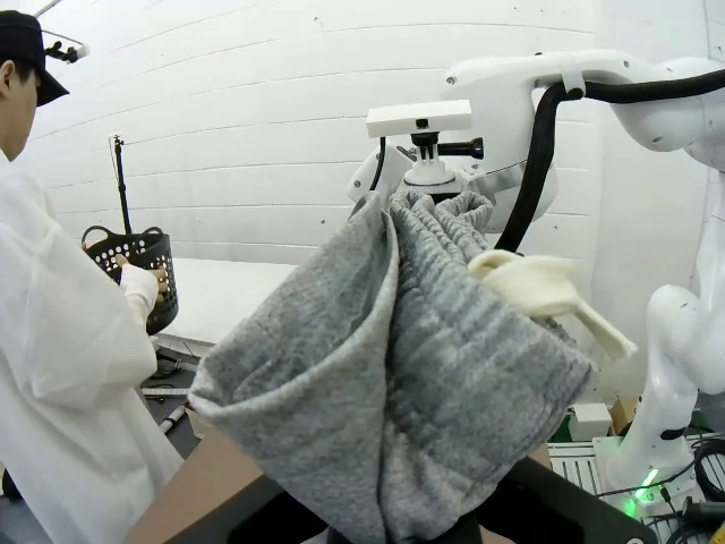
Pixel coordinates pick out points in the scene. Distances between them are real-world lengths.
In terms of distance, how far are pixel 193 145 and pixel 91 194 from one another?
0.852 m

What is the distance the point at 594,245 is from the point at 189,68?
2.056 metres

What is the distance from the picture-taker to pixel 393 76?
1596 mm

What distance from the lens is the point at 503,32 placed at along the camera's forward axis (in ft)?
4.732

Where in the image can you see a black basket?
(162, 248)

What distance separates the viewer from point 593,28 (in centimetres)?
132.8

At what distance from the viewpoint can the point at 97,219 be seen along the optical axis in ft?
6.995

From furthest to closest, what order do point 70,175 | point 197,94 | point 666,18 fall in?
1. point 70,175
2. point 197,94
3. point 666,18

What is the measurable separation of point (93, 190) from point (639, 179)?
284.8 centimetres

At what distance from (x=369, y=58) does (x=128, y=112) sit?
132.3 cm

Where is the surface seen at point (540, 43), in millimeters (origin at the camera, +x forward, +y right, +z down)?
(1419, 760, -987)

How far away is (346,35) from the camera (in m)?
1.571

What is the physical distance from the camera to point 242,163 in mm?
1828

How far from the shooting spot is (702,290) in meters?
0.467

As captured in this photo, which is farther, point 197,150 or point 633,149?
point 197,150

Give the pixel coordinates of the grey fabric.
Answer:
(397,374)

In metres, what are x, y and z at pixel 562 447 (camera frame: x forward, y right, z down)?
(0.761, 0.436, 0.368)

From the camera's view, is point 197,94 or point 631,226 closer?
point 631,226

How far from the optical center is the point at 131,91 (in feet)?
5.911
